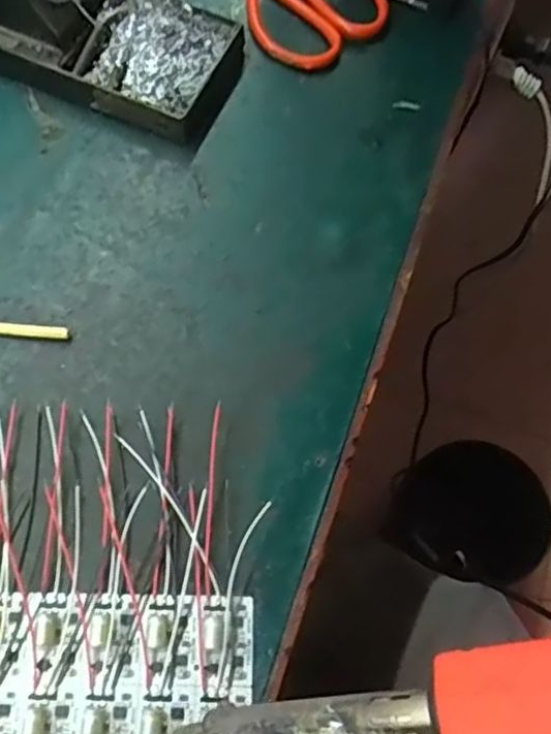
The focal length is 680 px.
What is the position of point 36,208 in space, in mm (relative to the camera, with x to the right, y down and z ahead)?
(-122, -80, 351)

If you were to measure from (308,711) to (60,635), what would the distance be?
0.374 ft

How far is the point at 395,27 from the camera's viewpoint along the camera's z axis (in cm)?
42.4

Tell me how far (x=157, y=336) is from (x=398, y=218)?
0.142 m

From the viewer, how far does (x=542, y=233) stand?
46.75 inches

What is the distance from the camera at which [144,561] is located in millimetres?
281

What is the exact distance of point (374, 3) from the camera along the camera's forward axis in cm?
42.3

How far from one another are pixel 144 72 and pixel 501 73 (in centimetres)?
26.3

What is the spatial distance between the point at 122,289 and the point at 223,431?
0.291 ft

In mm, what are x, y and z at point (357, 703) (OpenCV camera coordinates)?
(25, 102, 198)

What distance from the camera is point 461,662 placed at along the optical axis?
0.186 metres

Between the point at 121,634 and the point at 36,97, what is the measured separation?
0.287 meters

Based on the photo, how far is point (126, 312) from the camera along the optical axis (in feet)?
1.083

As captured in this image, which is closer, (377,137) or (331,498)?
(331,498)

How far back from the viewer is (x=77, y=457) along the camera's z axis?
295 mm

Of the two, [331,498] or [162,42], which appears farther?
[162,42]

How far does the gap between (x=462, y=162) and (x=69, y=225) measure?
0.391 meters

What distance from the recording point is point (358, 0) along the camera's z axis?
42.6 cm

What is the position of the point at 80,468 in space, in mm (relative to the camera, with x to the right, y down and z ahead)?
(-86, 45, 294)

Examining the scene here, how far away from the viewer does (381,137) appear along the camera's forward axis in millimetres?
391

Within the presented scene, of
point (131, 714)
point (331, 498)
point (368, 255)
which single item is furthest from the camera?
point (368, 255)

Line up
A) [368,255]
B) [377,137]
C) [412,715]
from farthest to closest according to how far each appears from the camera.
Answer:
[377,137] > [368,255] > [412,715]

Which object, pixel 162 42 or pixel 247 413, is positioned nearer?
pixel 247 413
